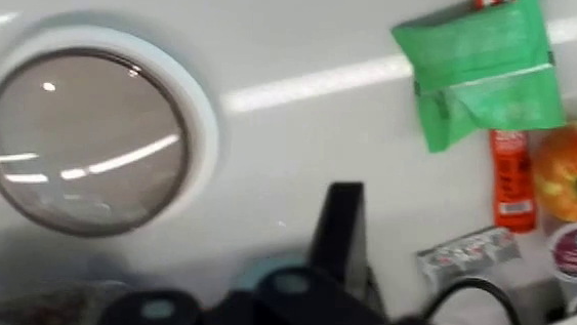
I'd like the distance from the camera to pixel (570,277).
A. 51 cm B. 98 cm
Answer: A
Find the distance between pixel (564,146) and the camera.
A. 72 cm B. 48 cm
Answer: B
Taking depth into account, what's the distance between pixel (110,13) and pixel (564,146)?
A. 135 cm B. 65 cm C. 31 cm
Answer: C
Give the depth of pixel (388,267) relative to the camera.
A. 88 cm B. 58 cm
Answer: B
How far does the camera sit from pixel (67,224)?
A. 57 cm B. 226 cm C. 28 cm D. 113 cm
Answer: A
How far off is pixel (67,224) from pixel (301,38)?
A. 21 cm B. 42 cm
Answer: A
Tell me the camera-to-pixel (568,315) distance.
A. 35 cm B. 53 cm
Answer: B
